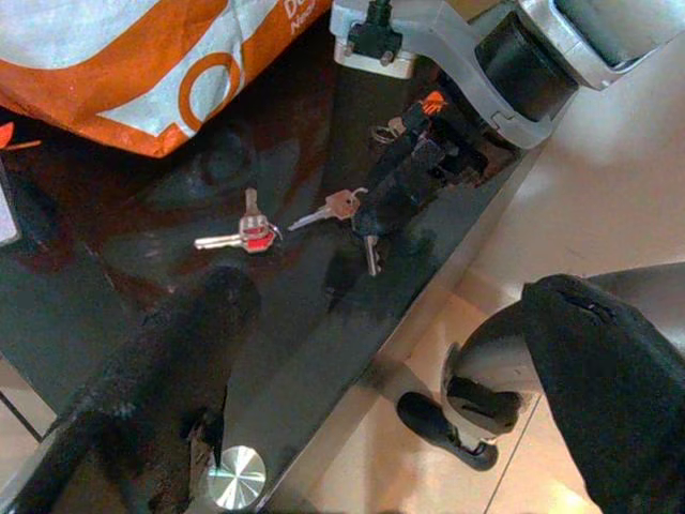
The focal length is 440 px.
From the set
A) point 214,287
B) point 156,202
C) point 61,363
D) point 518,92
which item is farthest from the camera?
point 156,202

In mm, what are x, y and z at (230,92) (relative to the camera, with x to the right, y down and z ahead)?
(-81, -115, 302)

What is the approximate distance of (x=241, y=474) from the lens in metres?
0.197

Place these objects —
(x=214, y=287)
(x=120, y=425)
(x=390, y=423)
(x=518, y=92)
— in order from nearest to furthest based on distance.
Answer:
(x=120, y=425) < (x=214, y=287) < (x=518, y=92) < (x=390, y=423)

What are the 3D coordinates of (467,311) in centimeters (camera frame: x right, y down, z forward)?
(23.3, 10.4, 83.9)

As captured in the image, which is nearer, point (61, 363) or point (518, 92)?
point (518, 92)

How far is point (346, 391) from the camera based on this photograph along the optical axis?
0.222m

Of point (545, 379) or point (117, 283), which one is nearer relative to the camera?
point (545, 379)

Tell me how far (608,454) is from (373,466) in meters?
0.712

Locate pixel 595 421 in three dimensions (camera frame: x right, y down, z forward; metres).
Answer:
(0.044, 0.029, 0.075)

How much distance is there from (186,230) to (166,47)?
0.106 metres

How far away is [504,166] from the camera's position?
198 millimetres

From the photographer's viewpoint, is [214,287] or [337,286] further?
[337,286]

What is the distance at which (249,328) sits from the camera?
0.098m

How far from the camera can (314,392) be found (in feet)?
0.720

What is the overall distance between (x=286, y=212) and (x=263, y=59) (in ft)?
0.405

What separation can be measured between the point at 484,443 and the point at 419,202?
1.978 feet

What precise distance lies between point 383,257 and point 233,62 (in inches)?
6.55

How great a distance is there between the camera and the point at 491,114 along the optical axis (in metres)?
0.171

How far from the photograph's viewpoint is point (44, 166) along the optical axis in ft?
0.916

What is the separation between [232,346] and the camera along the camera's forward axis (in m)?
0.086

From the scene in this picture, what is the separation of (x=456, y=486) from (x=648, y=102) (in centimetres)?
60.7

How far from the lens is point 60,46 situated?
21.3 cm
